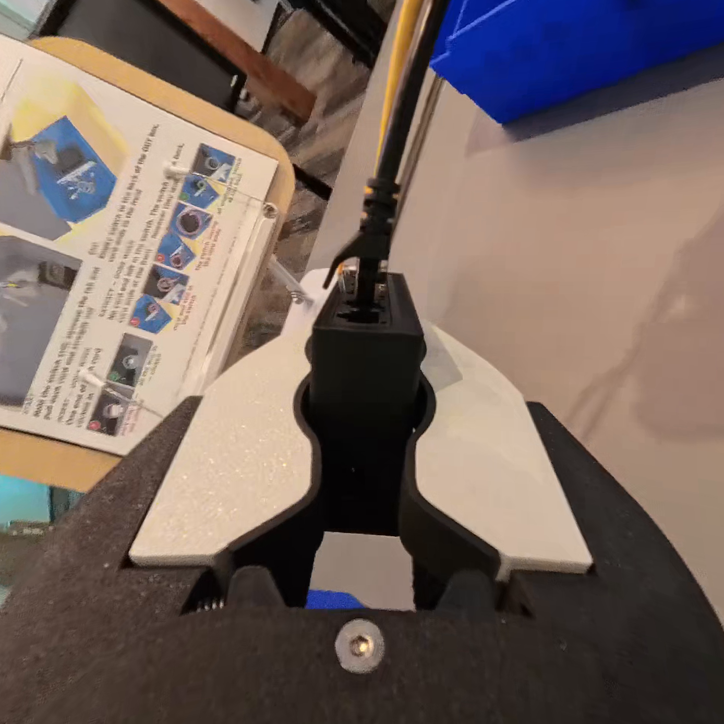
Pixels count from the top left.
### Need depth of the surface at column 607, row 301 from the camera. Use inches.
10.2

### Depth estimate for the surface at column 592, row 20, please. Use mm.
256

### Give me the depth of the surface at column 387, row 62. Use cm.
59.8

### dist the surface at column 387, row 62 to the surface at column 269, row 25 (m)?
5.070

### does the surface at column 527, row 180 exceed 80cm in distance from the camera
No

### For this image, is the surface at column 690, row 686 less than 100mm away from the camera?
Yes

